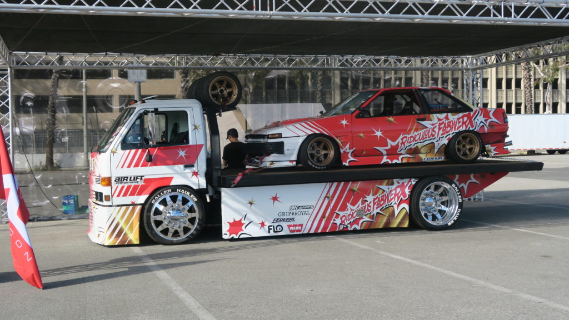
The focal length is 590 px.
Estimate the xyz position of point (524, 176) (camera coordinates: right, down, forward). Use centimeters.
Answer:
(888, 63, 2192)

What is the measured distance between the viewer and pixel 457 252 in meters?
8.32

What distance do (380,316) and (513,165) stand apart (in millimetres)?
6262

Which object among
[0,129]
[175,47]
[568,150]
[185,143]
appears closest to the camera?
[0,129]

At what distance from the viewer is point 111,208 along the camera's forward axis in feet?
29.2

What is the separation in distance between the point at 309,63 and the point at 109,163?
741 centimetres

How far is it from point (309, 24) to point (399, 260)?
198 inches

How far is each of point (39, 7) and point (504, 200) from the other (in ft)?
37.6

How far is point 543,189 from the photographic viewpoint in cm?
1698

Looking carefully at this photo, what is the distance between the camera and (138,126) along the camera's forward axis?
9062 millimetres

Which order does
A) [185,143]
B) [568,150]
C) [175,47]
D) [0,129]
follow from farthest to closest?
[568,150] > [175,47] > [185,143] > [0,129]

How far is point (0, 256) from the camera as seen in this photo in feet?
28.7

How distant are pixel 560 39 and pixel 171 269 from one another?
10.4m

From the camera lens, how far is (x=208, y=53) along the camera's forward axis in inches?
551

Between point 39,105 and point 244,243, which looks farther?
point 39,105

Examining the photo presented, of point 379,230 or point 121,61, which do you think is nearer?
point 379,230

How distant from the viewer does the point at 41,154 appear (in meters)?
14.2

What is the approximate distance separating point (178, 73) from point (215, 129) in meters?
5.91

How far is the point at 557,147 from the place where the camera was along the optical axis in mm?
36562

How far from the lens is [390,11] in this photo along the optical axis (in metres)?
11.5

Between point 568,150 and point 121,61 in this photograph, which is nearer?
point 121,61

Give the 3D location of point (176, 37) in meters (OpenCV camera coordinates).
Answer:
(-2.15, -2.45, 11.84)

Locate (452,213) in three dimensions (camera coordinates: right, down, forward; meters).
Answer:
(2.93, 0.92, 10.33)
